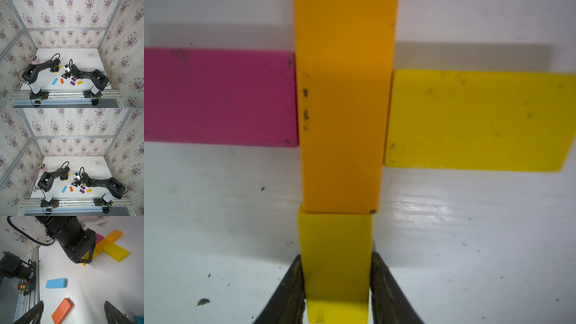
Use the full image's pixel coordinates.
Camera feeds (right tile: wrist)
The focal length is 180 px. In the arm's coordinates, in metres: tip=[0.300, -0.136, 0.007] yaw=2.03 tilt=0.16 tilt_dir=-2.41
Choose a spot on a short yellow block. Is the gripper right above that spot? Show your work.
Short yellow block: pixel (336, 252)
Spot straight below the gripper: (338, 262)
Offset right in the picture ≈ 0.000 m
Offset up in the picture ≈ 0.019 m
Picture right, in the arm's axes = (cos(yaw), sin(yaw)) = (cos(2.03), sin(2.03)) = (-0.443, 0.896)
Picture up, in the arm's axes = (-sin(yaw), cos(yaw)) = (-0.896, -0.443)
Move = offset right · picture right + offset up · picture up = 0.000 · (-0.443, 0.896) + 0.019 · (-0.896, -0.443) = (-0.017, -0.008) m
New position = tip + move = (0.300, -0.136) + (-0.017, -0.008) = (0.283, -0.144) m
Length of the move = √((-0.017)² + (-0.008)²) = 0.019 m
Lined up (within 0.02 m)? 0.019 < 0.02, so yes
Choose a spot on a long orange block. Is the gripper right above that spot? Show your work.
Long orange block: pixel (343, 112)
Spot straight below the gripper: (338, 262)
Offset right in the picture ≈ 0.003 m
Offset up in the picture ≈ 0.073 m
Picture right, in the arm's axes = (cos(yaw), sin(yaw)) = (cos(2.03), sin(2.03)) = (-0.443, 0.896)
Picture up, in the arm's axes = (-sin(yaw), cos(yaw)) = (-0.896, -0.443)
Move = offset right · picture right + offset up · picture up = 0.003 · (-0.443, 0.896) + 0.073 · (-0.896, -0.443) = (-0.067, -0.030) m
New position = tip + move = (0.300, -0.136) + (-0.067, -0.030) = (0.233, -0.166) m
Length of the move = √((-0.067)² + (-0.030)²) = 0.073 m
Lined up (within 0.02 m)? 0.073 ≥ 0.02, so no
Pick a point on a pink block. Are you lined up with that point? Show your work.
Pink block: pixel (205, 97)
Spot straight below the gripper: (338, 262)
Offset right in the picture ≈ -0.042 m
Offset up in the picture ≈ 0.078 m
Picture right, in the arm's axes = (cos(yaw), sin(yaw)) = (cos(2.03), sin(2.03)) = (-0.443, 0.896)
Picture up, in the arm's axes = (-sin(yaw), cos(yaw)) = (-0.896, -0.443)
Move = offset right · picture right + offset up · picture up = -0.042 · (-0.443, 0.896) + 0.078 · (-0.896, -0.443) = (-0.051, -0.072) m
New position = tip + move = (0.300, -0.136) + (-0.051, -0.072) = (0.249, -0.208) m
Length of the move = √((-0.051)² + (-0.072)²) = 0.088 m
Lined up (within 0.02 m)? 0.088 ≥ 0.02, so no
